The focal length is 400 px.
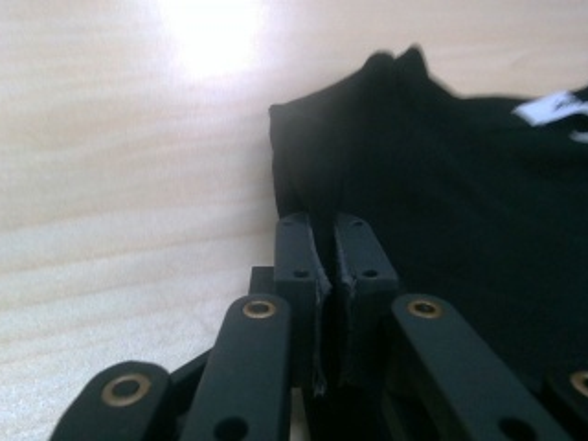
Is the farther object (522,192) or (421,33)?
(421,33)

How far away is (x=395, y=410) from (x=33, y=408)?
0.266 ft

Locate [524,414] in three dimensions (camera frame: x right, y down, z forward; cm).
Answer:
(2.8, 2.4, 4.9)

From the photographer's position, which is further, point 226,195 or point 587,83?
point 587,83

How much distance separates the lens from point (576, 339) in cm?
11.2

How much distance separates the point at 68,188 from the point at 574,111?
19.9 centimetres

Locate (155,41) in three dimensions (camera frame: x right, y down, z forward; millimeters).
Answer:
(-56, -72, 157)

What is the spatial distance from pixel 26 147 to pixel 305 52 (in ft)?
0.381

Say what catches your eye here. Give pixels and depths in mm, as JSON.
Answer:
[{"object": "bare worktop", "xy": [57, 184], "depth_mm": 118}]

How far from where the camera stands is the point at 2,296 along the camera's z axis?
9.9cm

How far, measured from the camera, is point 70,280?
0.345 ft

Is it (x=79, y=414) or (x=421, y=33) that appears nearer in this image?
(x=79, y=414)

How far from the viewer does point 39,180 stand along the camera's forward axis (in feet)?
0.382

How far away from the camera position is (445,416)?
2.05 inches

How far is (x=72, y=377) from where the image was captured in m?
0.095

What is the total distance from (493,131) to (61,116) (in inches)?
6.31

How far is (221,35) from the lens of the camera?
16.8 centimetres

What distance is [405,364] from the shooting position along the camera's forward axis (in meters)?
0.066
